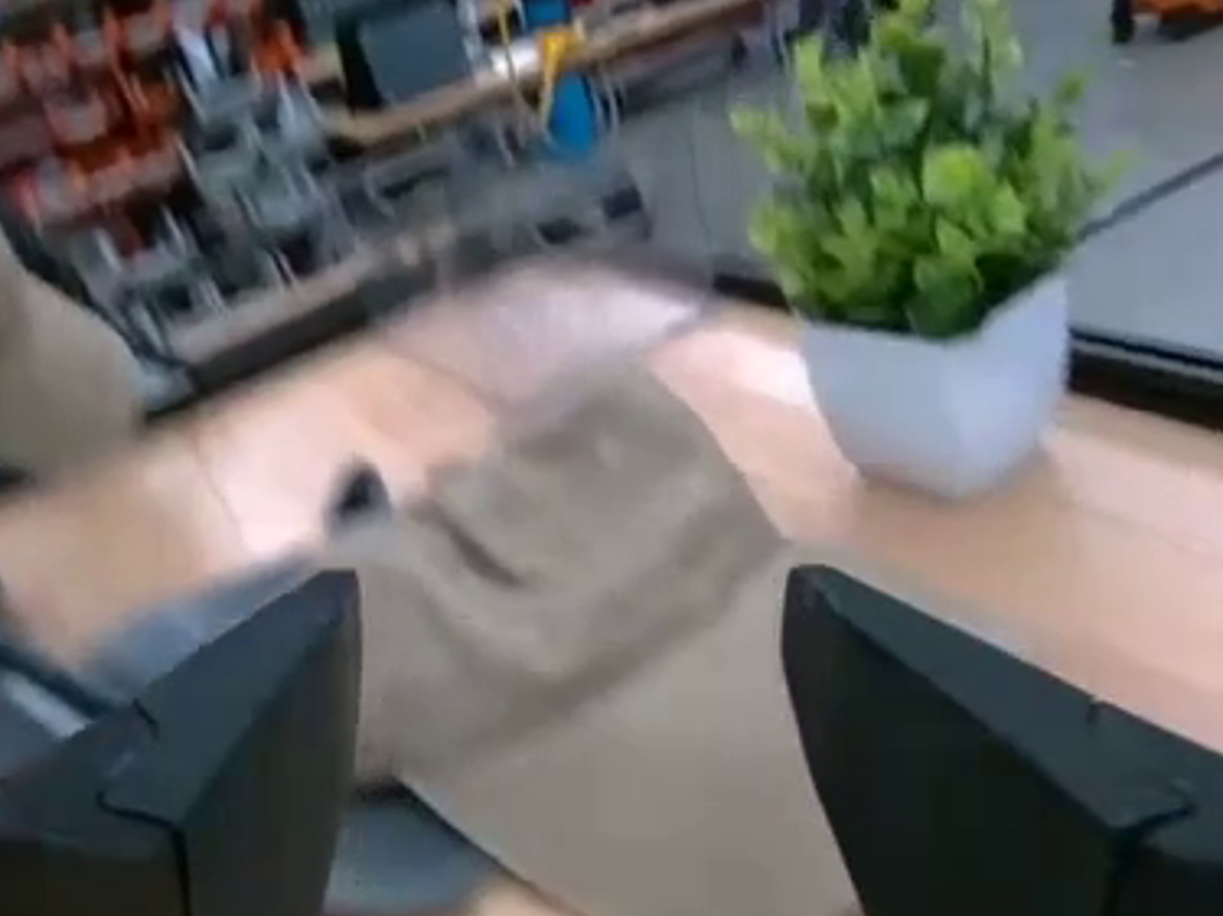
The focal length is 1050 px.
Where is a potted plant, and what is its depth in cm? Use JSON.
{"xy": [940, 184], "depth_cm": 30.7}
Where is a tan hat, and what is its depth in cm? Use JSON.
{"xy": [572, 695], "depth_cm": 27.9}
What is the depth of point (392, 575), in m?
0.320
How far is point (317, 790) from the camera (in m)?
0.087
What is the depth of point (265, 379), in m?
0.736
